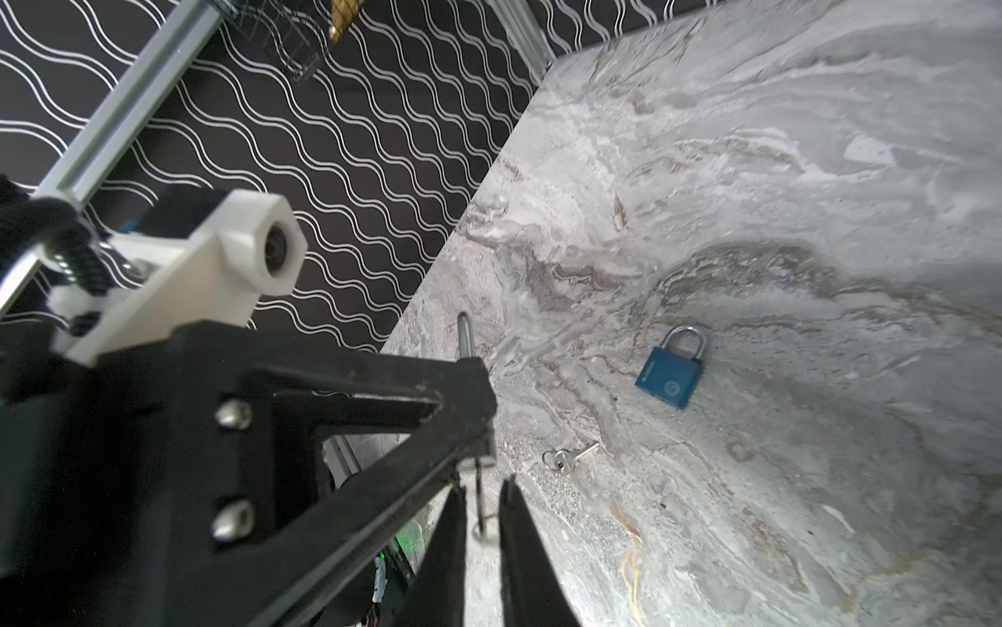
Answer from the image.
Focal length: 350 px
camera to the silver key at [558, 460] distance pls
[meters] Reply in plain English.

The distance between the lens and the silver key at [558, 460] is 0.305m.

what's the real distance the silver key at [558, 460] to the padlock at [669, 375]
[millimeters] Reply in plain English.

The padlock at [669, 375] lies at a distance from the silver key at [558, 460] of about 115mm.

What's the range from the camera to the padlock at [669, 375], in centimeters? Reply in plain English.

From where the picture was taken, the padlock at [669, 375] is about 26.8cm away.

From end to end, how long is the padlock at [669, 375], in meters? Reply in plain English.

The estimated length of the padlock at [669, 375] is 0.065m.

